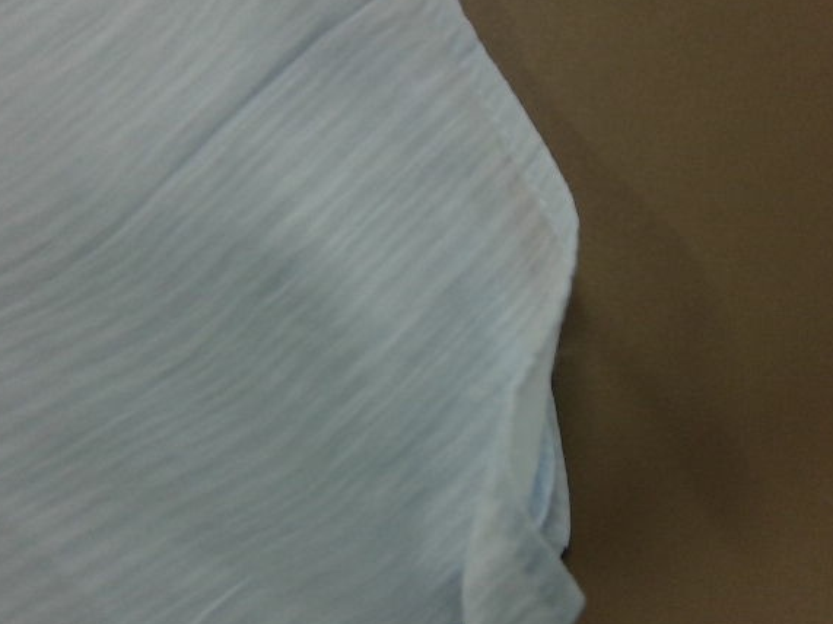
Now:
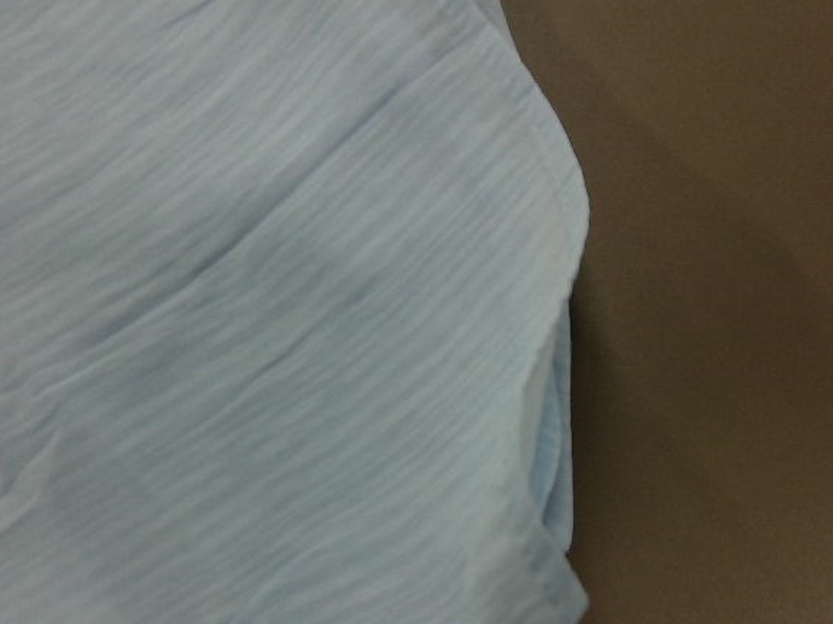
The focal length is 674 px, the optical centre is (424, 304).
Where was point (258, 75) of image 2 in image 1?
[152, 15]
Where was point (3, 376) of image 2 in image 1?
out of view
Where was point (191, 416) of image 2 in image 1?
[69, 431]
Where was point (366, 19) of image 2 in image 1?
out of view
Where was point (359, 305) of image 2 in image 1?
[275, 293]
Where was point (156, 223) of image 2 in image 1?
[25, 196]
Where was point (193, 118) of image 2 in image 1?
[71, 68]
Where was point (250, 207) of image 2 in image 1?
[141, 176]
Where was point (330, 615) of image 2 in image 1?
out of view
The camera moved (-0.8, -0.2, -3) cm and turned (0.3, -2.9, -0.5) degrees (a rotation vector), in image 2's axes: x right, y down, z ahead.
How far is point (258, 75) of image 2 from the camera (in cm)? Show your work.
In image 1: (152, 15)
Lens distortion: small
Corrected for the turn = (152, 15) rotated by (-0.3, 2.9, 0.5) degrees = (194, 22)
Parallax in x = 194 − 258 = -64 px
Pixels from centre = 194 − 424 = -230 px
Depth = (focal length × move right − pixels from centre × move ahead) ÷ parallax = (674 × (-0.8) − (-230) × (-3)) ÷ (-64) = (-539.2 − 690) ÷ (-64) = -1229.2 ÷ (-64) = 19.2 cm
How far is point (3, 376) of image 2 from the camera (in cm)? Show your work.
In image 1: out of view, so can't triangulate
Estimated depth ≈ 18.5 cm
